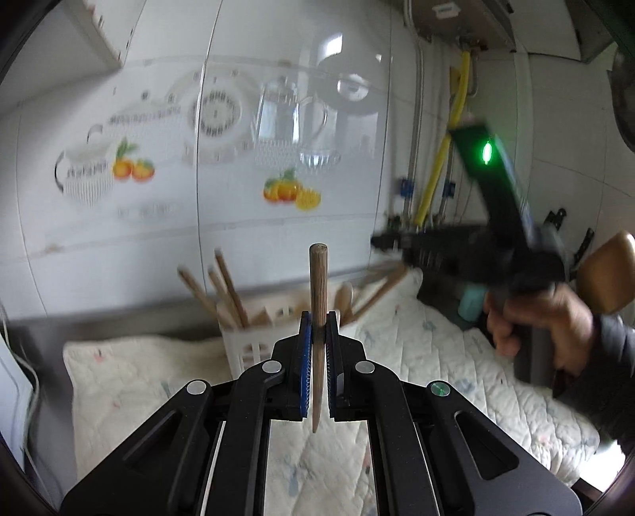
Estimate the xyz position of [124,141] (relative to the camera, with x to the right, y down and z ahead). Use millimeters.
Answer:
(-255, -150, 216)

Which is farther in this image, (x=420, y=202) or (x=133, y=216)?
(x=420, y=202)

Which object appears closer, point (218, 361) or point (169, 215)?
point (169, 215)

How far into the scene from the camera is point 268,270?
40.4cm

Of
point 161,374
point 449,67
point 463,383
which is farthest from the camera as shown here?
point 449,67

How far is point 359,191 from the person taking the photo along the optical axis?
1.433 feet

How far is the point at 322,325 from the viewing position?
0.117m

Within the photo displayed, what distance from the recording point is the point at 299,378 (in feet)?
0.251

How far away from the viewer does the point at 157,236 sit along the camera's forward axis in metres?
0.290

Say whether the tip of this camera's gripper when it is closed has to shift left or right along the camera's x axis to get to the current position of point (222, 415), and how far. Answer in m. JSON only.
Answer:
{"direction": "left", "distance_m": 0.032}

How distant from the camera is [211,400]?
6.5cm

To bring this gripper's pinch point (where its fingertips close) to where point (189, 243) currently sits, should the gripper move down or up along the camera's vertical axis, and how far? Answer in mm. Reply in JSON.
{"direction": "up", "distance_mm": 55}

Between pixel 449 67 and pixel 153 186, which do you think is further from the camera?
pixel 449 67

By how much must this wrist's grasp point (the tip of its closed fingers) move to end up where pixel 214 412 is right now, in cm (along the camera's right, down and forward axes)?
(-3.5, 1.7, -6.7)

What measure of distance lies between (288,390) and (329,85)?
0.411m

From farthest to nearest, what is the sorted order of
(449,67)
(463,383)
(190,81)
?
1. (449,67)
2. (463,383)
3. (190,81)

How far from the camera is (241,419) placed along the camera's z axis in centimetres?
5.5

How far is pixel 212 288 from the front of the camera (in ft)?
1.195

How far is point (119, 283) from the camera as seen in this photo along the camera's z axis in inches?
10.88

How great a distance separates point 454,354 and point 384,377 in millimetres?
444

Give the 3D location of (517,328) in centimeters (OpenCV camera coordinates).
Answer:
(15.3, 5.5, 13.7)

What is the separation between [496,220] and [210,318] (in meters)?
0.386

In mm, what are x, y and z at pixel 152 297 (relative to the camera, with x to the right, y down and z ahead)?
(-261, 64, 314)

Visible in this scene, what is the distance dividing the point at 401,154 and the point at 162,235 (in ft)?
1.501

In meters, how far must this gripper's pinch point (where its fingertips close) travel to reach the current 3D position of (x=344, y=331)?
0.219

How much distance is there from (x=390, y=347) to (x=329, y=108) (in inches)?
17.45

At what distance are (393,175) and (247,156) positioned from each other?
0.293 meters
